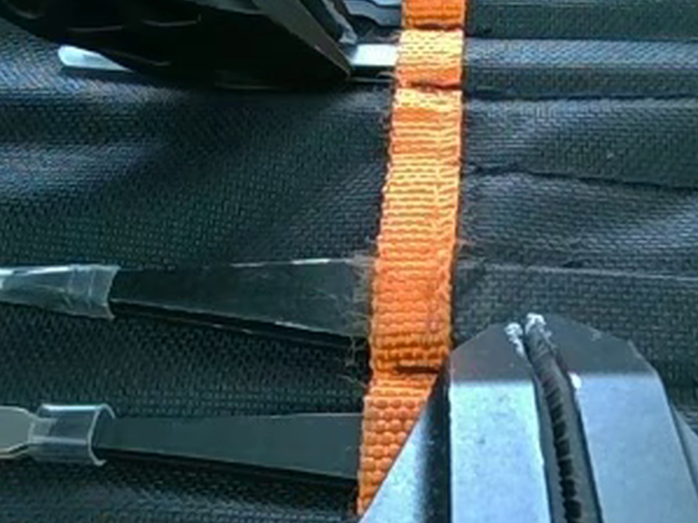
Estimate depth: point (192, 36). Tell me briefly.
Answer: Maybe 5.2 inches.
Are the camera and point (164, 92) less than 3 inches apart? (yes/no)
Answer: no
Find the real distance, not the image one, between point (603, 293) and point (447, 507). Tell me briefly.
Answer: Estimated: 2.2 inches.
What's the camera's distance to point (71, 96)? Tell me briefly.
Answer: Looks like 5.7 inches.
